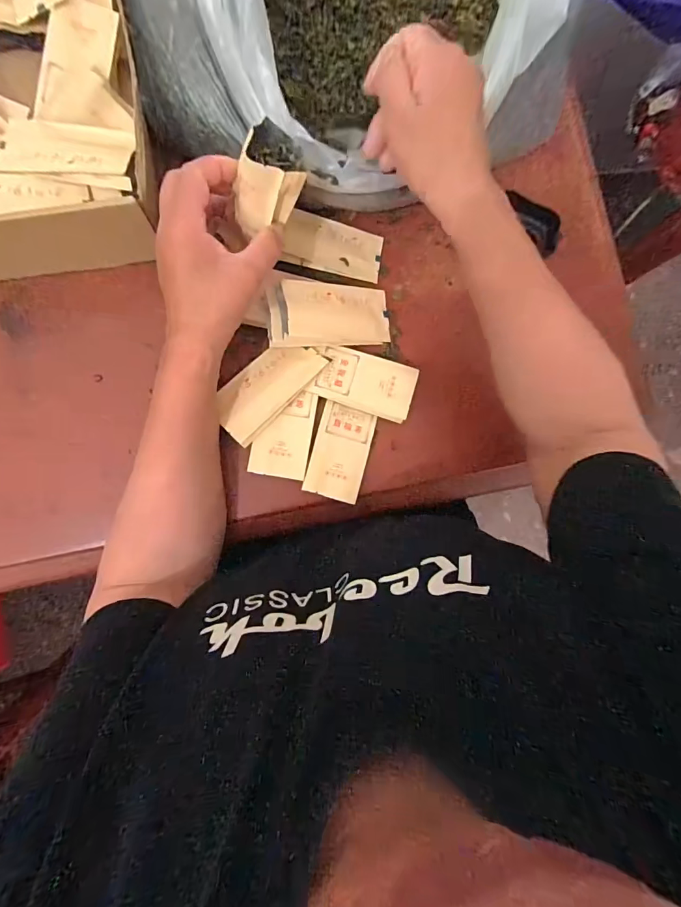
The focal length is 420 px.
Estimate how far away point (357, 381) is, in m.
0.39
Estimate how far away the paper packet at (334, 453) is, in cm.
39.6
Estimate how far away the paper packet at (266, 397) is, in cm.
38.3
